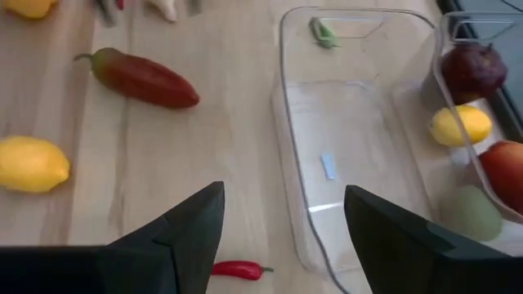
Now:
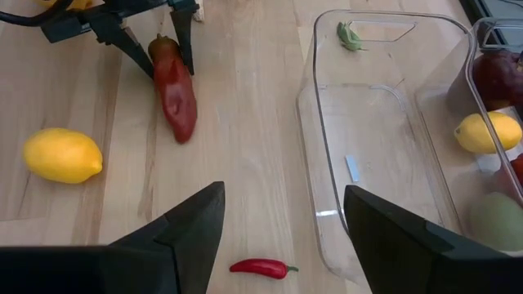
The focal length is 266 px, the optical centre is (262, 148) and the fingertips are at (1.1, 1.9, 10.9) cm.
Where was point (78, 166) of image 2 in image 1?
[44, 174]
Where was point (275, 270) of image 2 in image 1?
[250, 272]
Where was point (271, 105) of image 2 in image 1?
[245, 105]
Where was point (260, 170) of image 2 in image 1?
[234, 170]
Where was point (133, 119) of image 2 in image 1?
[103, 124]
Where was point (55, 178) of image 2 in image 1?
[20, 187]
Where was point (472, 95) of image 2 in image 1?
[441, 90]
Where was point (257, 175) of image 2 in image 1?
[231, 175]
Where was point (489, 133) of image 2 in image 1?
[458, 128]
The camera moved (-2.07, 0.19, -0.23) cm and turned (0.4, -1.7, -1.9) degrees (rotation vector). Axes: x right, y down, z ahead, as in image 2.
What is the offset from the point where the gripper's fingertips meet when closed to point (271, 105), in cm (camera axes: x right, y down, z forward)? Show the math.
In image 1: (245, 105)
Lens distortion: small
Without the rotation = (245, 105) rotated by (-0.4, 1.7, 1.9) degrees = (254, 107)
Parallax in x = 254 − 271 = -17 px
Pixels from centre = 254 − 262 = -8 px
Depth = (focal length × move right − pixels from centre × move ahead) / parallax = (266 × (-2.07) − (-8) × (-0.23)) / (-17) = (-550.62 − 1.84) / (-17) = -552.46 / (-17) = 32.5 cm
Right of the camera = (x − centre x) × depth / focal length = (271 − 262) × 32.5 / 266 = 1.1 cm
Down from the camera = (y − centre y) × depth / focal length = (105 − 148) × 32.5 / 266 = -5.3 cm
Offset = (right, down, depth) − fingertips = (1.1, -5.3, 32.5) − (1.1, 1.9, 10.9) = (0.0, -7.2, 21.6) cm
Between the fingers? no
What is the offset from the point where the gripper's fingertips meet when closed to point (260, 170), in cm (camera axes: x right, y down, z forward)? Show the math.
In image 1: (234, 170)
Lens distortion: small
Without the rotation = (234, 170) rotated by (-0.4, 1.7, 1.9) degrees = (241, 171)
Parallax in x = 241 − 260 = -19 px
Pixels from centre = 241 − 262 = -21 px
Depth = (focal length × move right − pixels from centre × move ahead) / parallax = (266 × (-2.07) − (-21) × (-0.23)) / (-19) = (-550.62 − 4.83) / (-19) = -555.45 / (-19) = 29.2 cm
Right of the camera = (x − centre x) × depth / focal length = (260 − 262) × 29.2 / 266 = -0.2 cm
Down from the camera = (y − centre y) × depth / focal length = (170 − 148) × 29.2 / 266 = 2.4 cm
Offset = (right, down, depth) − fingertips = (-0.2, 2.4, 29.2) − (1.1, 1.9, 10.9) = (-1.3, 0.5, 18.3) cm
Between the fingers? no
